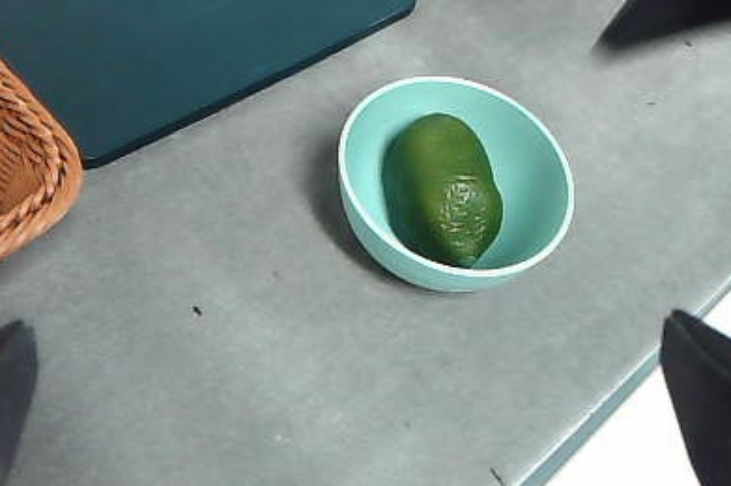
**Is it a move to the right to line the TCP up with the avocado at (440, 185)? (yes/no)**
yes

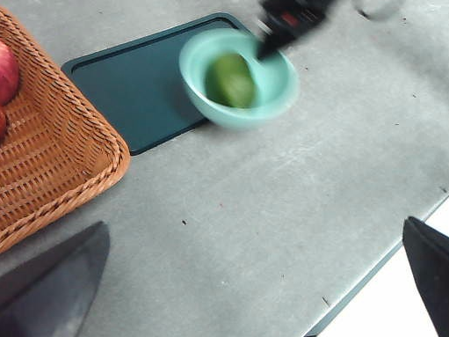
**Is it a move to the right to line the TCP up with the wicker basket at (61, 155)? (yes/no)**
no

